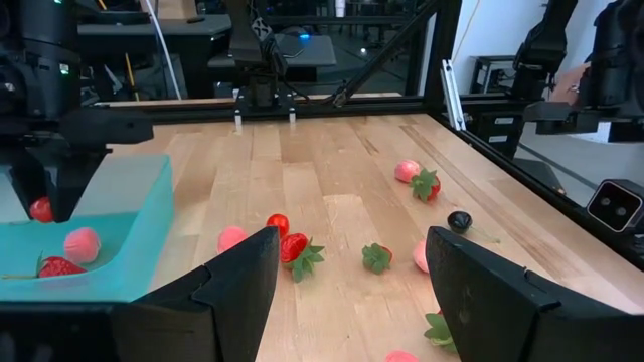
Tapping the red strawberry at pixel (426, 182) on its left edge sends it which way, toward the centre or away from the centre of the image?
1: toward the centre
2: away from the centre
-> 2
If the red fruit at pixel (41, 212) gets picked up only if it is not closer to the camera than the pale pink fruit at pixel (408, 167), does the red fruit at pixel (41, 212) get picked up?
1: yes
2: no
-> 2
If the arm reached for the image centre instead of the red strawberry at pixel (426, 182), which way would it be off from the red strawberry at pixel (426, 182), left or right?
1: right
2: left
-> 2
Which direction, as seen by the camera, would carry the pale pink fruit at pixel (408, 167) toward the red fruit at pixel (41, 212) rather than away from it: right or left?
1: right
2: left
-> 2
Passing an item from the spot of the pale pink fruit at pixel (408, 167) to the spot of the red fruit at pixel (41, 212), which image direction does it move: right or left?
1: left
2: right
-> 1
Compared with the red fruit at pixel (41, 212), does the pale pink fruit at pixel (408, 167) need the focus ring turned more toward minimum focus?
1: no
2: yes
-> 1
